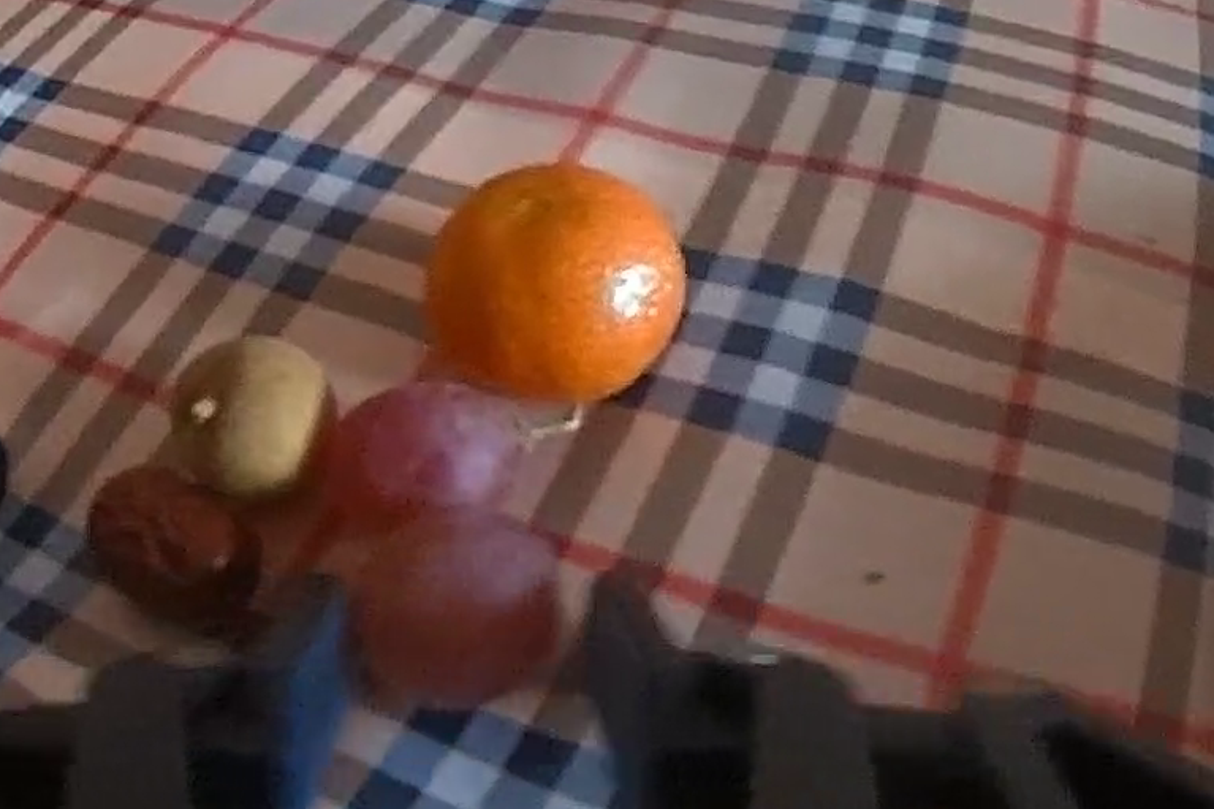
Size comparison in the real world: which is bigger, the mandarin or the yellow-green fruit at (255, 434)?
the mandarin
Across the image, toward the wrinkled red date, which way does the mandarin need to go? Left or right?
left
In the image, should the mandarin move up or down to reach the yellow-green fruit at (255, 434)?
down
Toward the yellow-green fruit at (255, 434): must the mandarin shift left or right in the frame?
left
